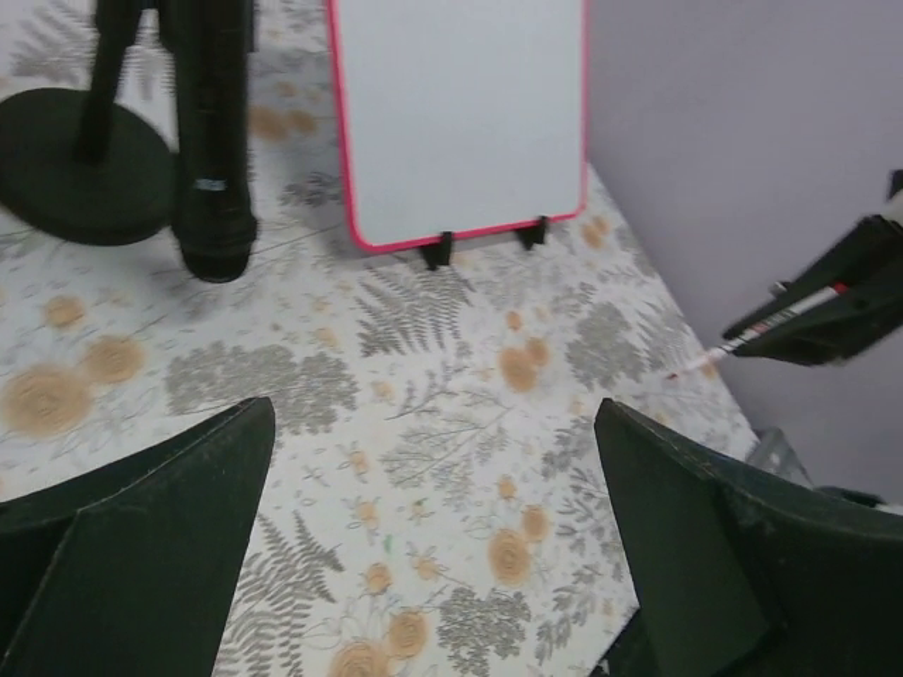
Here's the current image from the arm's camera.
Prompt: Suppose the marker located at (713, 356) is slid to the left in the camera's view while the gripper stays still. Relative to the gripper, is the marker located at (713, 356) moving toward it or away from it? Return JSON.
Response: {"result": "toward it"}

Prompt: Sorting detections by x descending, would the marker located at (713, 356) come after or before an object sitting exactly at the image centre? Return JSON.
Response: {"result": "before"}

